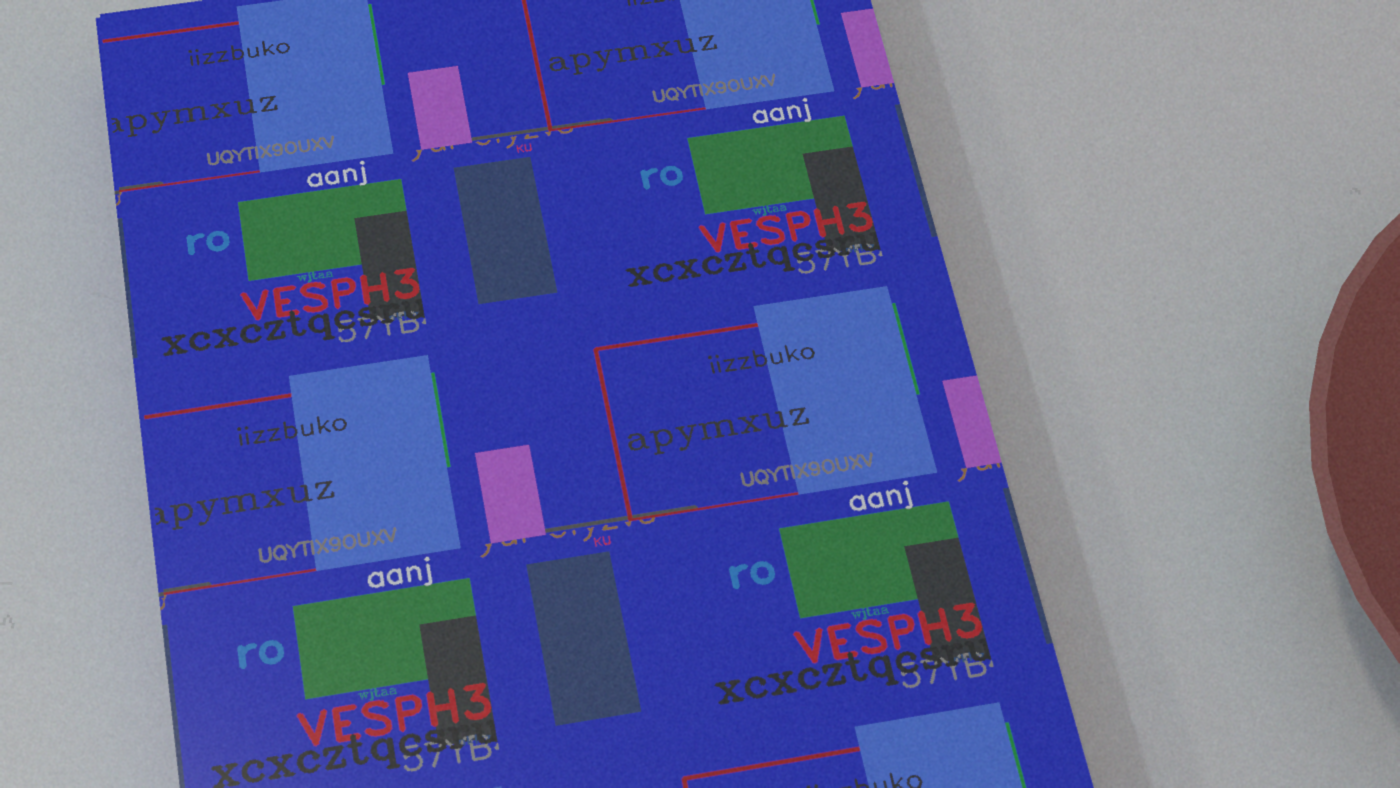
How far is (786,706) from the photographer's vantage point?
19.38 inches

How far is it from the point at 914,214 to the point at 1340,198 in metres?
0.09

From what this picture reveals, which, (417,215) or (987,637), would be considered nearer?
(987,637)

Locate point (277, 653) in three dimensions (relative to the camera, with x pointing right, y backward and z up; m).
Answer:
(-0.073, -0.495, -0.045)

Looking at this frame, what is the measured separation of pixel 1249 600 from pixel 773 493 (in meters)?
0.09

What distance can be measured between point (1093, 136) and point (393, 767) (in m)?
0.20

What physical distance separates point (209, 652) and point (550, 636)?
0.193ft

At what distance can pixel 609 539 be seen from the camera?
0.51m

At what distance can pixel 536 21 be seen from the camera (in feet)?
1.86

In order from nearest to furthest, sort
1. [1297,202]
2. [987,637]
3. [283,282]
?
1. [987,637]
2. [283,282]
3. [1297,202]

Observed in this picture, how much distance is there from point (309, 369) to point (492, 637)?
0.06 meters

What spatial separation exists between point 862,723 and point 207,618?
4.53 inches

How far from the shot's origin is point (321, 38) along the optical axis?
1.848ft

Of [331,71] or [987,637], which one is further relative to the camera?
[331,71]

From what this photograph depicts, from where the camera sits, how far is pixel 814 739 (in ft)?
1.60

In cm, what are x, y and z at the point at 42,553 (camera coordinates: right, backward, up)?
(-12.0, -52.2, -2.9)

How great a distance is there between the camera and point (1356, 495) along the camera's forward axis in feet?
1.68

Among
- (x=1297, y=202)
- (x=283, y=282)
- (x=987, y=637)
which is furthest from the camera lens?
(x=1297, y=202)

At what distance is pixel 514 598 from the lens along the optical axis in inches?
19.74

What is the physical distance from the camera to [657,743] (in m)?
0.49

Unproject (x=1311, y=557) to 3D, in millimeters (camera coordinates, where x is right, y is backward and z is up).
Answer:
(113, -529, -30)

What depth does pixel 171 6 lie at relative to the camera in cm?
56.6
